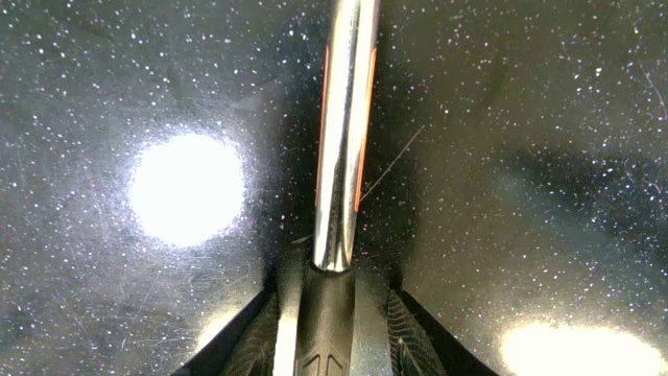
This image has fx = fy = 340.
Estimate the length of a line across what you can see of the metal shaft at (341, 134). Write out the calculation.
Real size: about 1.0 cm
Opposite edges: (321, 133), (365, 136)
Size in the image = sqrt((365 - 321)^2 + (136 - 133)^2) = 44 px
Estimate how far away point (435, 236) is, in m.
0.092
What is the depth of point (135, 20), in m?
0.074
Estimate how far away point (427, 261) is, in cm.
9.5
